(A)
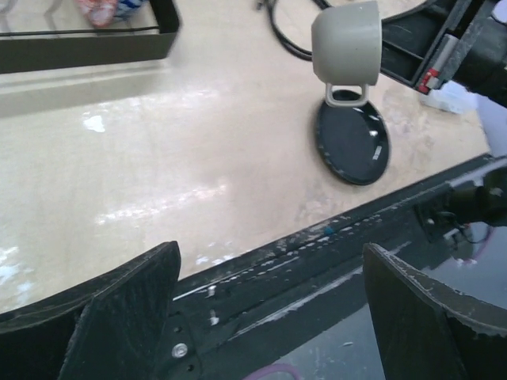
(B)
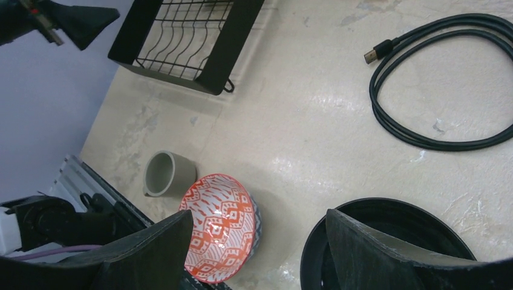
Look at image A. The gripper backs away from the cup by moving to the left.
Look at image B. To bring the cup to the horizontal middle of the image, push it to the right.
